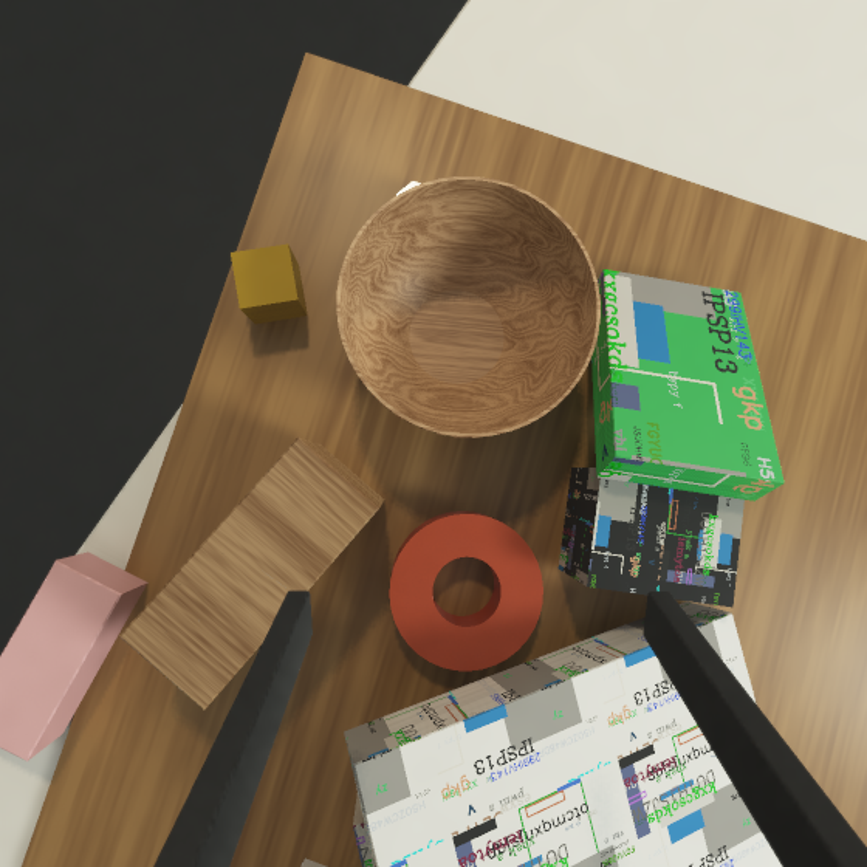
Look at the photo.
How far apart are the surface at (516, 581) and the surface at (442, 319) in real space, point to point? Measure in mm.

133

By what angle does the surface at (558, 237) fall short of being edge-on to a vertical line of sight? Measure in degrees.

6

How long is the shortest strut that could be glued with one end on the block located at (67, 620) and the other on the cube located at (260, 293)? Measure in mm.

135

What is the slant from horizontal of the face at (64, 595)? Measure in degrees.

0

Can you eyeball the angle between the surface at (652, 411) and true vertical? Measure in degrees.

65

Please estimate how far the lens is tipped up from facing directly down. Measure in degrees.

5

